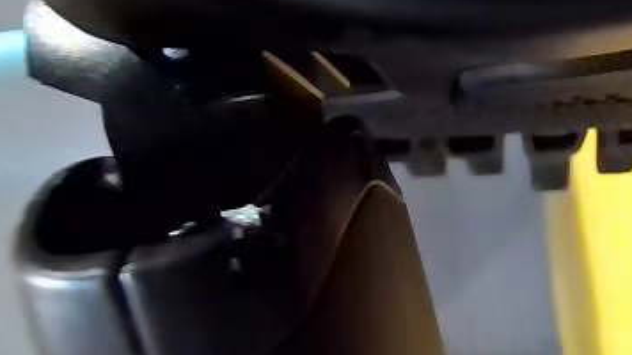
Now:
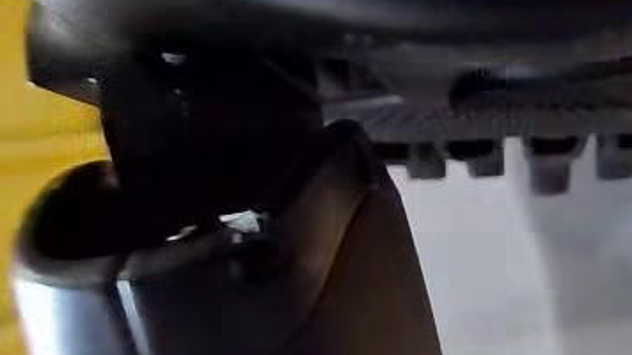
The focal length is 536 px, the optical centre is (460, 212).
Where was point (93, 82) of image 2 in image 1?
on the gripper
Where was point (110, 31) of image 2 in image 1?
on the gripper
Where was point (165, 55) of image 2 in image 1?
on the gripper
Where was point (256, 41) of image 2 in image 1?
on the gripper
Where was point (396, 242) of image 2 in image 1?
on the gripper
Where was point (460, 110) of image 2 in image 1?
on the gripper
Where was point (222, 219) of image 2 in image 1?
on the gripper
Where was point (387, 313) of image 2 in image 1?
on the gripper
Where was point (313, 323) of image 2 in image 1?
on the gripper
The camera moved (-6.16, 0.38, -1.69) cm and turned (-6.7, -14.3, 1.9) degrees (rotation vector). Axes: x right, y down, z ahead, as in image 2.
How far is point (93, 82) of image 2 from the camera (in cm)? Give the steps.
Same point in image 1: it moves with the camera, so can't triangulate
Estimated depth ≈ 6.6 cm
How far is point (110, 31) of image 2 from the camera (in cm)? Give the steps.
Same point in image 1: it moves with the camera, so can't triangulate
Estimated depth ≈ 6.2 cm
